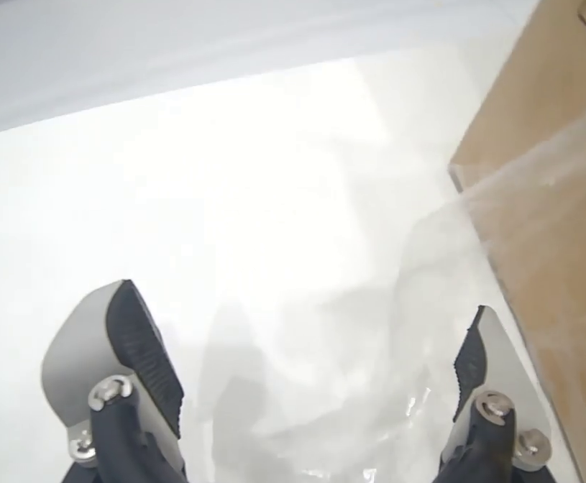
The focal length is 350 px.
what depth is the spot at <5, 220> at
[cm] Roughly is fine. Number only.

21

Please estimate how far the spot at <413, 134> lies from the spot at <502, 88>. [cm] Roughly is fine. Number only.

7

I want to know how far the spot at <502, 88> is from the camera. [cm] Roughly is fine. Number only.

16

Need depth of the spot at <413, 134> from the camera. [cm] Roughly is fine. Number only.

23

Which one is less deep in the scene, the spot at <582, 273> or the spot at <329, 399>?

spot at <582, 273>

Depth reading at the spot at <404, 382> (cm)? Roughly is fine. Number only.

16

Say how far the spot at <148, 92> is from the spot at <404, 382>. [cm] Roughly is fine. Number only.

122

